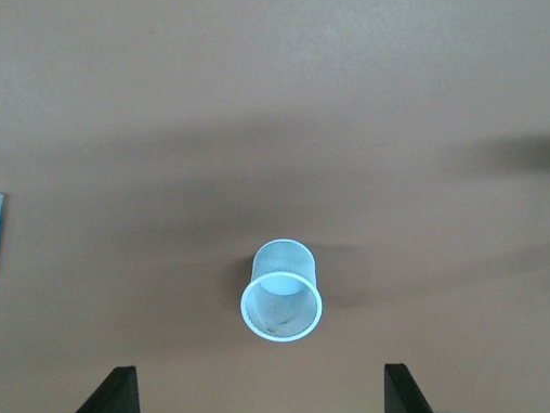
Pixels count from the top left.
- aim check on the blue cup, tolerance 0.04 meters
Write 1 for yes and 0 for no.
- 0
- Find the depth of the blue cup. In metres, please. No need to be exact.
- About 0.55 meters.
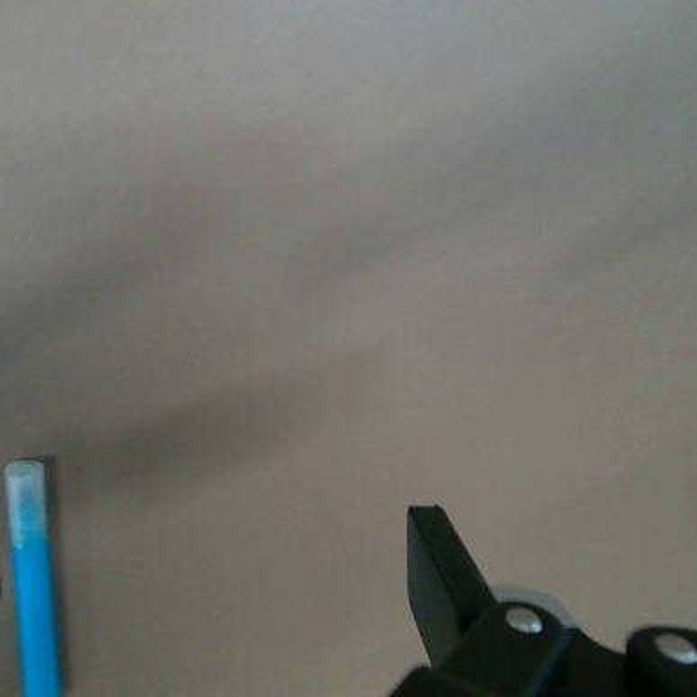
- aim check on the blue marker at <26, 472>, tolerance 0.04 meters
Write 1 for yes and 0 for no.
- 0
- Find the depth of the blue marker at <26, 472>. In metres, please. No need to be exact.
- About 0.30 meters.
